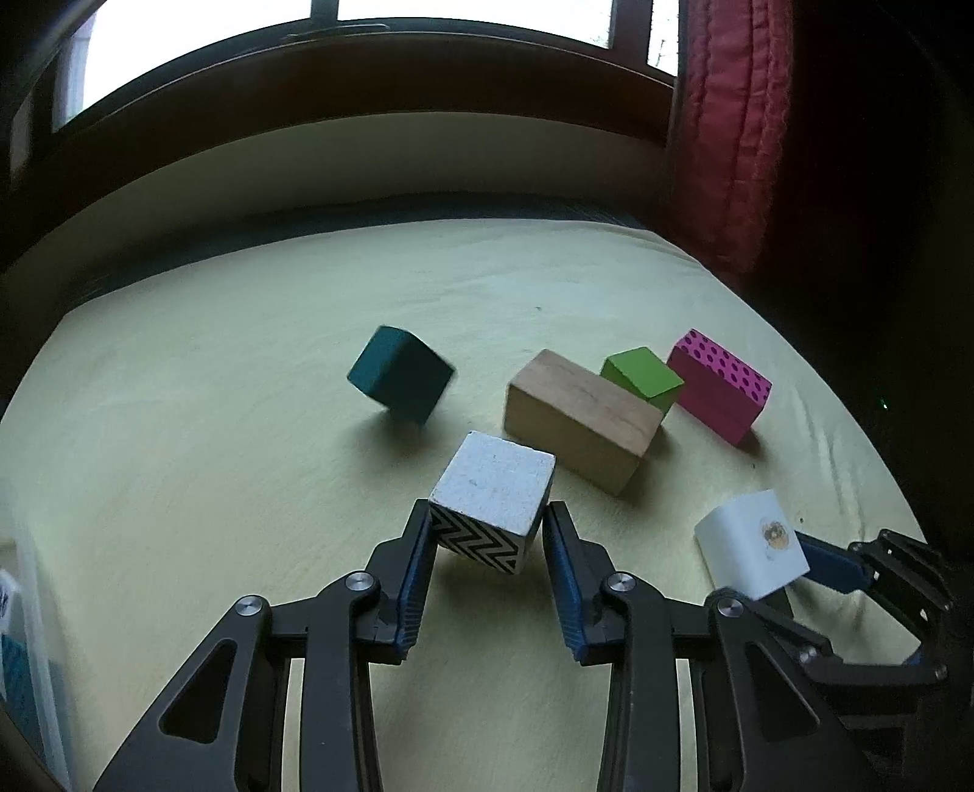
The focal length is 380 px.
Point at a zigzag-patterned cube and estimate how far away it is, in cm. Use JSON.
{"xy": [488, 499], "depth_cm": 10.0}
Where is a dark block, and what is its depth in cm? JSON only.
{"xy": [397, 370], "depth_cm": 13.8}
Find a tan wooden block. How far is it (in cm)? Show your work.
Location: (563, 410)
Edge pixels: (512, 380), (643, 455)
Size in pixels = √((643 − 512)² + (455 − 380)²) = 151 px
Real size ≈ 5.8 cm
Distance = focal length × real size ÷ size in pixels = 380 × 5.8 ÷ 151 = 14.6 cm
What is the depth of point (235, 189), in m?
0.32
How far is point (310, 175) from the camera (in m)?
0.35
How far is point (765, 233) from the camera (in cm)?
30.1
